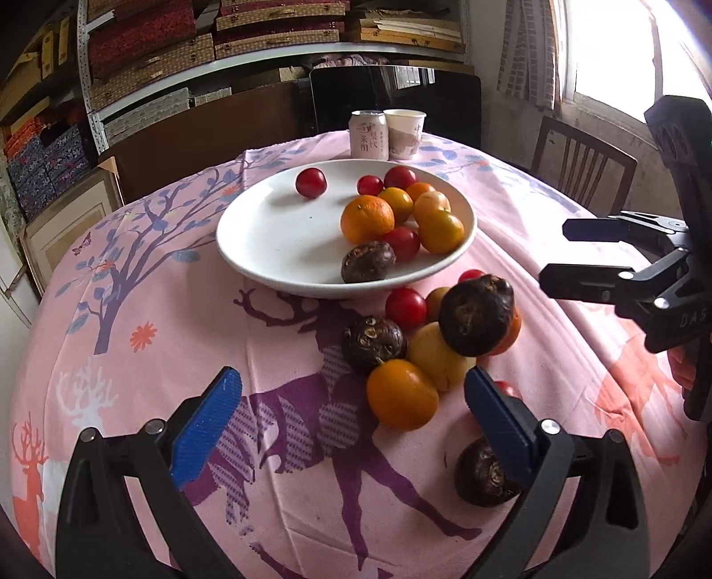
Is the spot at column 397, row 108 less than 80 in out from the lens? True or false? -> true
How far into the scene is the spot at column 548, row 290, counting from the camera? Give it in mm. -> roughly 115 mm
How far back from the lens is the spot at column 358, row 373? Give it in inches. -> roughly 7 in
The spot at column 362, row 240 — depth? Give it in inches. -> roughly 9 in
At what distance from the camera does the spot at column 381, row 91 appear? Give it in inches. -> roughly 38 in
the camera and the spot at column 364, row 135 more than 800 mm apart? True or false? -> false
